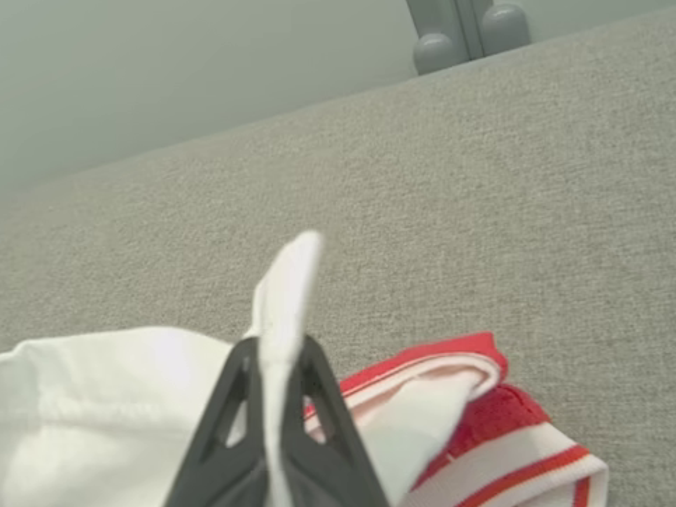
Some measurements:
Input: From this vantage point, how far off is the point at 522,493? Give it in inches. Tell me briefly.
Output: From the viewpoint of this photo, the point at 522,493 is 6.9 in away.
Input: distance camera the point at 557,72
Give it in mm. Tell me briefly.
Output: The point at 557,72 is at a depth of 329 mm.
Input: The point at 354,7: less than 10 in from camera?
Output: no
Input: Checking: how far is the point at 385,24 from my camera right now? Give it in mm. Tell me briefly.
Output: The estimated depth of the point at 385,24 from the camera is 626 mm.
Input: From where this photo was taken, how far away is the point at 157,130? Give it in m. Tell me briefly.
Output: Along the camera's viewing axis, the point at 157,130 is 0.727 m out.
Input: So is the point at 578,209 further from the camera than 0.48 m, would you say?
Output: no
